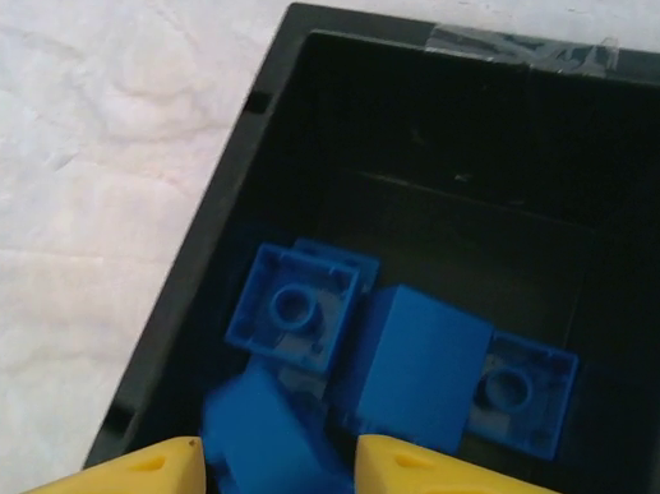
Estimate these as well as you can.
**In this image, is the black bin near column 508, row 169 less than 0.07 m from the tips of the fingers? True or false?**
False.

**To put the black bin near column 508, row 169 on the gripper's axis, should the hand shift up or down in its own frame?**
Up.

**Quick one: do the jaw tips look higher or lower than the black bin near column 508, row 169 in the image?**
Lower.

